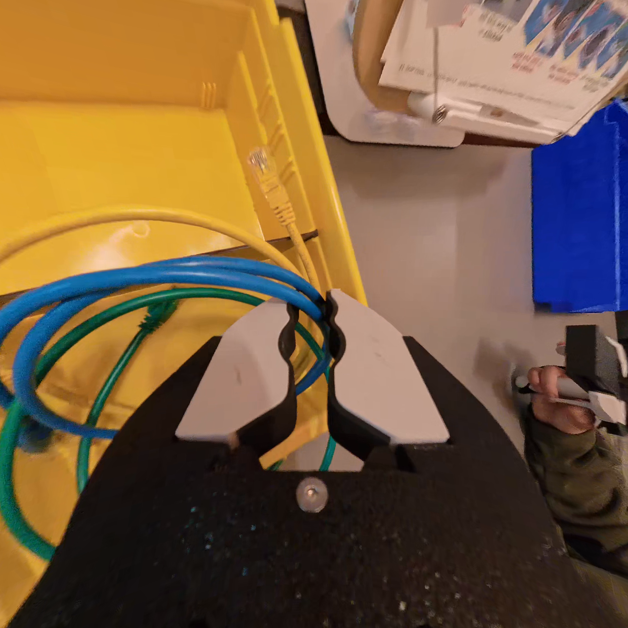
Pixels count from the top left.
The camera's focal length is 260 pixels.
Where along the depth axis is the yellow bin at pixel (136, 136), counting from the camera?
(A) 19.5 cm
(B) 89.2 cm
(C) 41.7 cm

(A) 19.5 cm

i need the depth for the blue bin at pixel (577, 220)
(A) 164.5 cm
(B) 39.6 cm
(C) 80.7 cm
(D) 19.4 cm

(B) 39.6 cm

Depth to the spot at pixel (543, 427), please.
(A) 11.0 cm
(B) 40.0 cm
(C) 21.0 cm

(B) 40.0 cm

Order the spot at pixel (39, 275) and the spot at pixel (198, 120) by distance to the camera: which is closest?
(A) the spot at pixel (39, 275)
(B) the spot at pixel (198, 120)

(A) the spot at pixel (39, 275)

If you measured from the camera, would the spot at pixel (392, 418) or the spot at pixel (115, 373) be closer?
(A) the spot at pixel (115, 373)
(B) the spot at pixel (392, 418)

(B) the spot at pixel (392, 418)

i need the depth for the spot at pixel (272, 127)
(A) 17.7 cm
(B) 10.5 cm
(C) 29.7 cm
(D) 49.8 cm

(A) 17.7 cm

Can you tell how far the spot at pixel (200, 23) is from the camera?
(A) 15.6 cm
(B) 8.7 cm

(A) 15.6 cm

